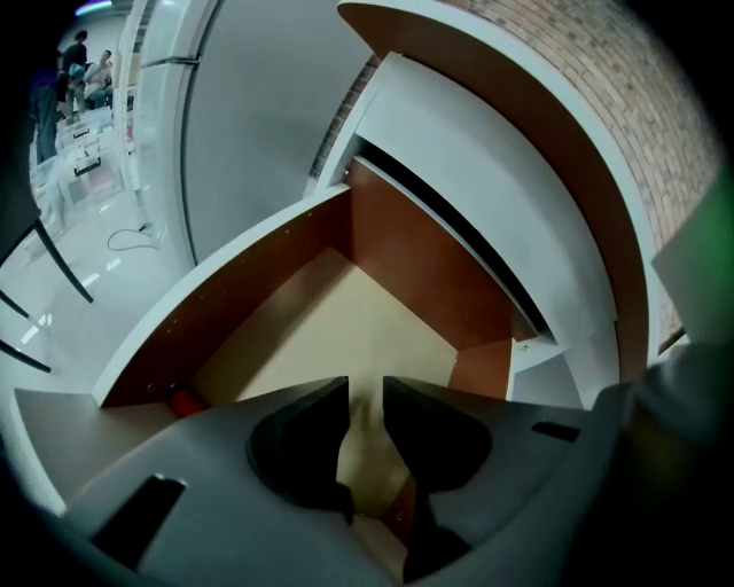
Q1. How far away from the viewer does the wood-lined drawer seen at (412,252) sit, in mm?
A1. 186 mm

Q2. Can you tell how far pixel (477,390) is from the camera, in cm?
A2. 17.7 cm

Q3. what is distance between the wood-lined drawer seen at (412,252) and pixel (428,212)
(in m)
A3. 0.050 m

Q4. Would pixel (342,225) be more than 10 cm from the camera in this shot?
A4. yep

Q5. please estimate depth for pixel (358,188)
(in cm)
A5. 16.3 cm

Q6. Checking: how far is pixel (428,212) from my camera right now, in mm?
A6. 146 mm

